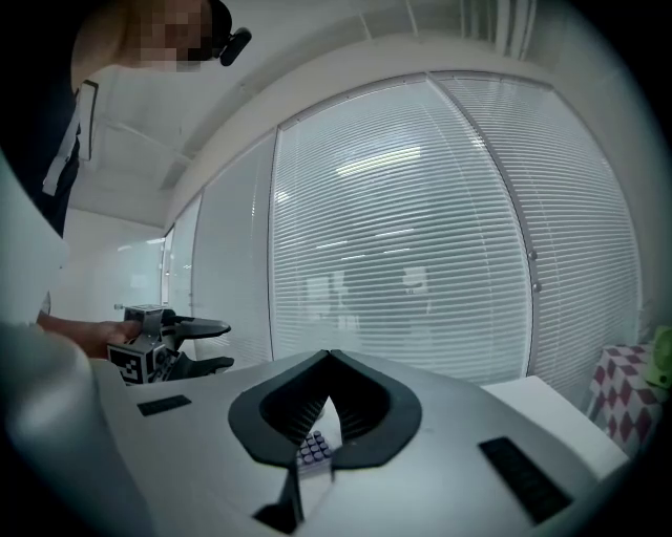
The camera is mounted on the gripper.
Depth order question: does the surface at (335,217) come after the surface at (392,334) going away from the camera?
yes
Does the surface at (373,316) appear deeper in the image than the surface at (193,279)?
no
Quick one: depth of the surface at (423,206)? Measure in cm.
approx. 49.0 centimetres
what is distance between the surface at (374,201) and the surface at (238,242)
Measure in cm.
approx. 79.5 centimetres
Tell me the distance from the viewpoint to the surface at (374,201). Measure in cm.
approx. 56.4 centimetres
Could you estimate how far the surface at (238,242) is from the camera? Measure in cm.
approx. 86.2 centimetres
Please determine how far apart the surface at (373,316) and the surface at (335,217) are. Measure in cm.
approx. 40.7 centimetres
